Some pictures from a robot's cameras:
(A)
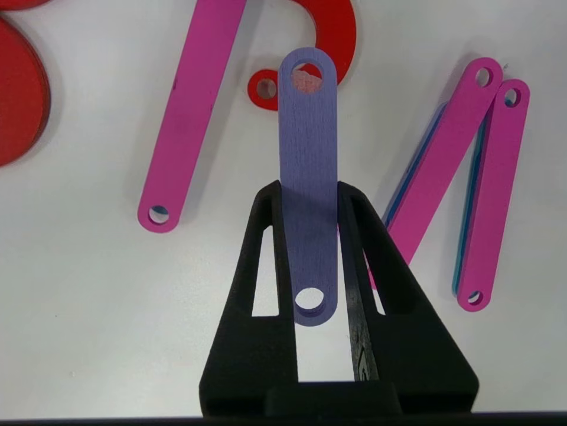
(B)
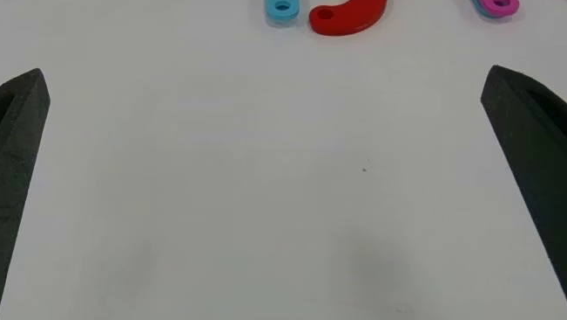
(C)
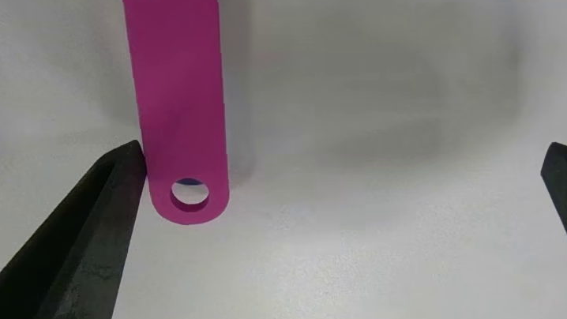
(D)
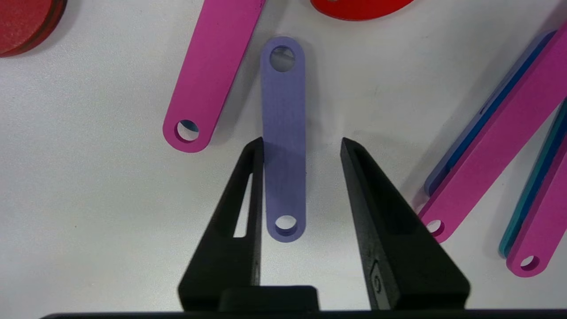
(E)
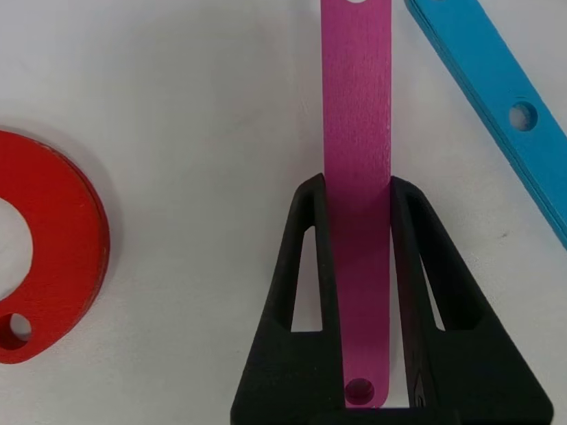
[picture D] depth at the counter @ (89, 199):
13.4 cm
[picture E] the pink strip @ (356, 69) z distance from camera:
11.3 cm
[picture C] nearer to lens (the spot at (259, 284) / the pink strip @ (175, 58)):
the pink strip @ (175, 58)
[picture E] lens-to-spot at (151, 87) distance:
14.3 cm
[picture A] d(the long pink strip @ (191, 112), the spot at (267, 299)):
10.7 cm
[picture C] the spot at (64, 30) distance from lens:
12.1 cm
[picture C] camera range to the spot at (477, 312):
17.0 cm
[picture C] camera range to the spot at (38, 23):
12.0 cm
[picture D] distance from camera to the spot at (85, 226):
13.8 cm
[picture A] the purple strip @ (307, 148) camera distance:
12.3 cm
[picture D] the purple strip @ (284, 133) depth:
11.9 cm
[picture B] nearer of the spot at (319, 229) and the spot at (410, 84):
the spot at (319, 229)
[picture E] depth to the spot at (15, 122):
14.2 cm
